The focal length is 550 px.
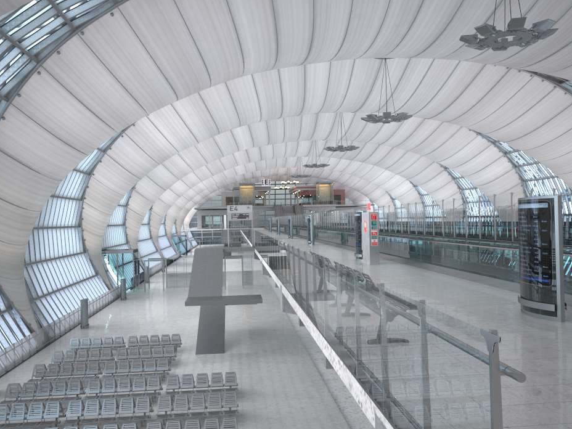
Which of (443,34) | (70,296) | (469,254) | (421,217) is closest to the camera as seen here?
(469,254)

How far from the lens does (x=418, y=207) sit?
22.0 meters

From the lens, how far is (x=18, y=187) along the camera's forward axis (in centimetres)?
2851

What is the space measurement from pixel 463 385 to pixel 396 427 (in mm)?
1430

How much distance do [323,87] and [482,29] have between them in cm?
2417

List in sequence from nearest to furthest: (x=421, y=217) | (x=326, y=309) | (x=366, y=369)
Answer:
(x=366, y=369), (x=326, y=309), (x=421, y=217)

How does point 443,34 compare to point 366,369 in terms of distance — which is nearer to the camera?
point 366,369

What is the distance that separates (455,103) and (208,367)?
34.8 metres

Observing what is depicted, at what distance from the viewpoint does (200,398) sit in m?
18.4

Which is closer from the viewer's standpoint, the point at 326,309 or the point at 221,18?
the point at 326,309

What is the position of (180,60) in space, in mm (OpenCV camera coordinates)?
(-5400, -7936, 28176)

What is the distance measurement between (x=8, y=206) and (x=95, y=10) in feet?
37.4

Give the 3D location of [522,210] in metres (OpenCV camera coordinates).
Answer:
(3.81, -0.06, 8.75)

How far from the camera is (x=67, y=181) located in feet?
131

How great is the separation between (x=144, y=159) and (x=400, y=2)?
2682cm

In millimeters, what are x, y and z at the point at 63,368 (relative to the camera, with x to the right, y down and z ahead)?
(-9292, 6416, 22882)

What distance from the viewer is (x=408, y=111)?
51875 mm

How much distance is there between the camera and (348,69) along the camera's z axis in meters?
44.4

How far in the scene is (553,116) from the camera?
1886 inches

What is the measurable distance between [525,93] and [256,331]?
3146 centimetres

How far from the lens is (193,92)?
109ft

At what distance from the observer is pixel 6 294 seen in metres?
29.3

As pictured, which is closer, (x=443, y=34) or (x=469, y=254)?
(x=469, y=254)
